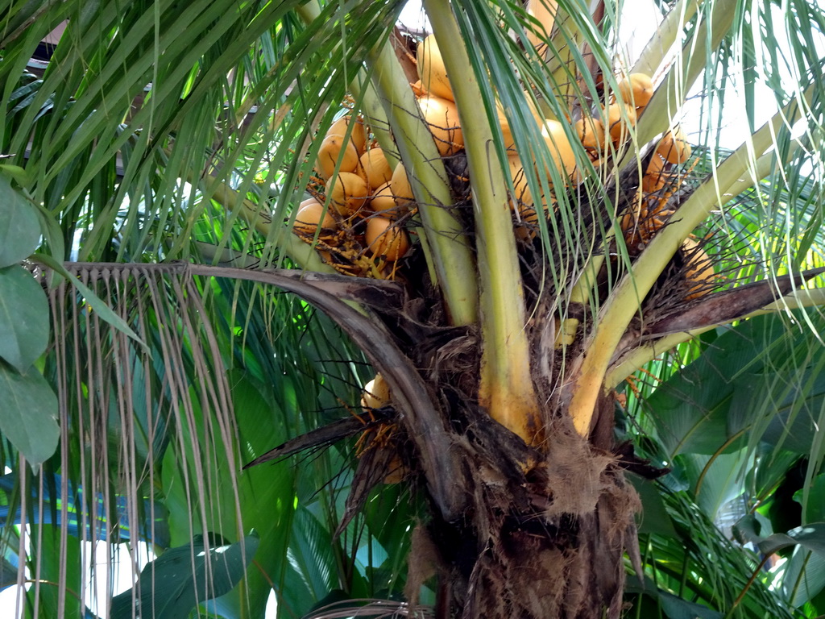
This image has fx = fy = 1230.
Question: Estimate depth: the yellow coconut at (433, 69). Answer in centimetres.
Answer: 392.0

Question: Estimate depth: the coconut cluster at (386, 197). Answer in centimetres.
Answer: 395.3

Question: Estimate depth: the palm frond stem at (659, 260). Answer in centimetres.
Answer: 376.7

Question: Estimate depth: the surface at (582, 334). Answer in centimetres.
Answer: 386.1

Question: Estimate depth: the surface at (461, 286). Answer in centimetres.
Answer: 375.7

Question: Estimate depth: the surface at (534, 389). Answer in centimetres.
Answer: 375.3

